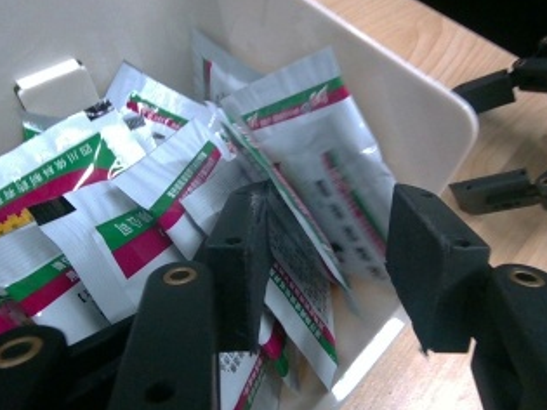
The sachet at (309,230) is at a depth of 0.112 m.
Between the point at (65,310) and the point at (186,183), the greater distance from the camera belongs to the point at (186,183).
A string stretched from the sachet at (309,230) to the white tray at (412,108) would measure 0.048 m.
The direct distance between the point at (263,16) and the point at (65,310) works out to 0.111 m.
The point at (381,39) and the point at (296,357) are 0.279 m apart.
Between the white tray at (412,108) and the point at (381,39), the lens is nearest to the white tray at (412,108).
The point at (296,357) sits 0.116 m from the camera.
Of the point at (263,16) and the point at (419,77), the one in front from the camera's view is the point at (419,77).
